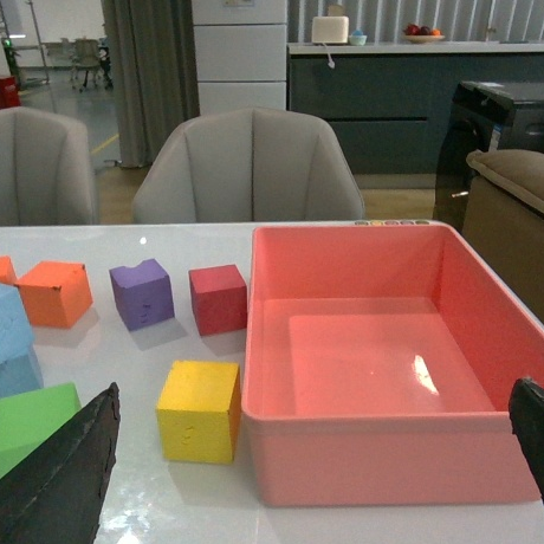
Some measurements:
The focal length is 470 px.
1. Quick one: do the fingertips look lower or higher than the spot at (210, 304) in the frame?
Lower
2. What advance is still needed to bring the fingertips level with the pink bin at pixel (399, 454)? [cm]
15.3 cm
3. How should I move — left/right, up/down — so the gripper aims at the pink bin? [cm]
Right by 9.2 cm, down by 19.7 cm
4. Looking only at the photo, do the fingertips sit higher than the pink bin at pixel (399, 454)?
Yes
